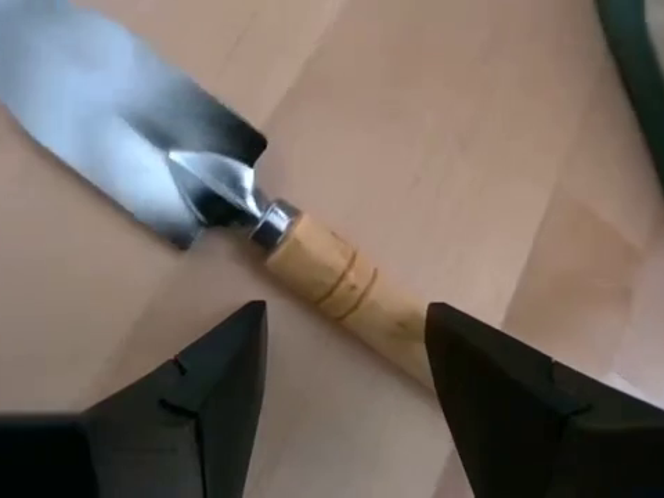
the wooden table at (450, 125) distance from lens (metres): 0.142
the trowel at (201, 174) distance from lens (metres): 0.103
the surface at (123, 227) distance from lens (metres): 0.100
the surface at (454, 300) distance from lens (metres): 0.135
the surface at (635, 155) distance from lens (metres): 0.177
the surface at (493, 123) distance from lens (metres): 0.150
